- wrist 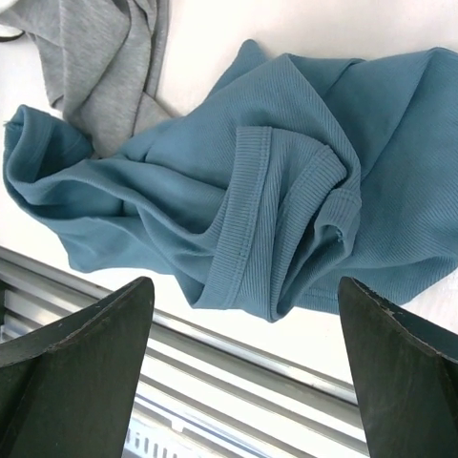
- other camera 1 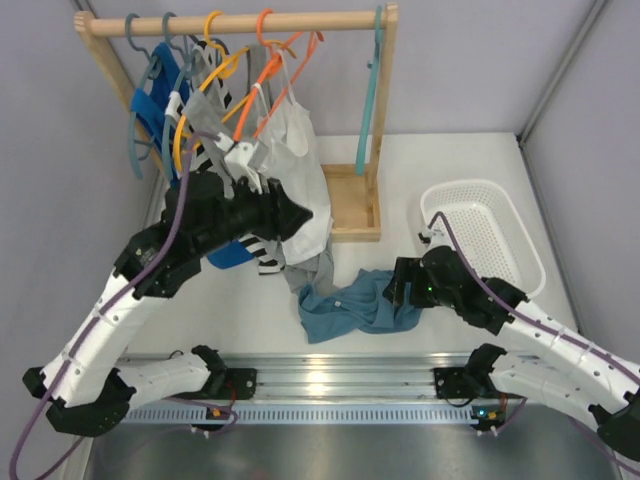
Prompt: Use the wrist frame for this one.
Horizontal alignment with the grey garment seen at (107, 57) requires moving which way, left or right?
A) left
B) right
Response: A

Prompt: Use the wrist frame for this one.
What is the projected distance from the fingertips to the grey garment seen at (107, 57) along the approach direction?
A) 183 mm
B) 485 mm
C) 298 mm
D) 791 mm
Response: A

